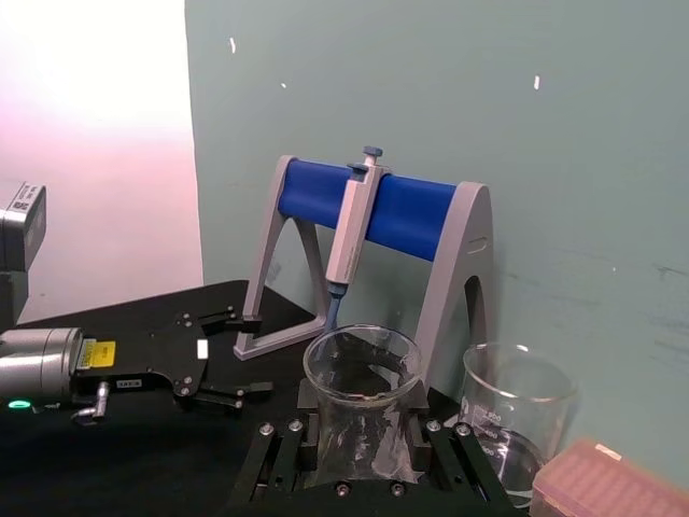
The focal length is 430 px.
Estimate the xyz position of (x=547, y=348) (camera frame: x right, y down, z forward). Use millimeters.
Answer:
(203, 89, 415)

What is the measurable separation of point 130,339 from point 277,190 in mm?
266

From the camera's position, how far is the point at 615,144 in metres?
0.340

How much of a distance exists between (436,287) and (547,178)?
15.0 centimetres

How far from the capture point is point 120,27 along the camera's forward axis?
2.855ft

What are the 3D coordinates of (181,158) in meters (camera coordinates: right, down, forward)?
(-0.384, -0.239, 1.012)

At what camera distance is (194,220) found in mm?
1074

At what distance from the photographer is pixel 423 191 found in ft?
1.261

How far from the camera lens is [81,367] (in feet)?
1.047

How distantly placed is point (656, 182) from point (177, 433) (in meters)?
0.492

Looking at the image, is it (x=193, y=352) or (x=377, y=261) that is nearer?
(x=193, y=352)

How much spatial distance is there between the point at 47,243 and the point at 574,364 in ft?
3.300

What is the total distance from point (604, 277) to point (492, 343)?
117mm

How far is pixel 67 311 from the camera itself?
96.8 centimetres

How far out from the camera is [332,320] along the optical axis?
44.4 cm

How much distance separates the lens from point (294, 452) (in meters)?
0.138

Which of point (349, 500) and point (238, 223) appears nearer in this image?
point (349, 500)

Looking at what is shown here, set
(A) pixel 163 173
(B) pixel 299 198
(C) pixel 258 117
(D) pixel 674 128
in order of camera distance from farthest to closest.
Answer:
1. (A) pixel 163 173
2. (C) pixel 258 117
3. (B) pixel 299 198
4. (D) pixel 674 128

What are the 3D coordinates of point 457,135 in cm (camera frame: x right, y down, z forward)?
(12.4, -13.3, 45.5)

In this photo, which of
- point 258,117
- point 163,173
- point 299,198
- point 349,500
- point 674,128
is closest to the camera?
point 349,500

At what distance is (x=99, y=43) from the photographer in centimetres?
85.8

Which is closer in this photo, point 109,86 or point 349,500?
point 349,500

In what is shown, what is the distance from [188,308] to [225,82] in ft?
1.504
